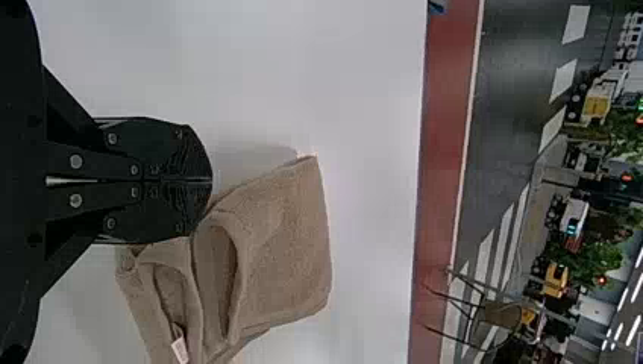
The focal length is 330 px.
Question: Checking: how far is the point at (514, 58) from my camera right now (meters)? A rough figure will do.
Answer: 3.64 meters

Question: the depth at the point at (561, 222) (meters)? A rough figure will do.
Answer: 7.75 meters

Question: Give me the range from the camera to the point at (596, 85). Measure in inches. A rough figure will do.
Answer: 294 inches

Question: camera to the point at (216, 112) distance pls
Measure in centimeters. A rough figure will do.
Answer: 29 centimeters

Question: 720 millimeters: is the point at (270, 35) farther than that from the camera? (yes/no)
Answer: no

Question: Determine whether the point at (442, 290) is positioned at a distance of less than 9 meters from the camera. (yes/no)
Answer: yes

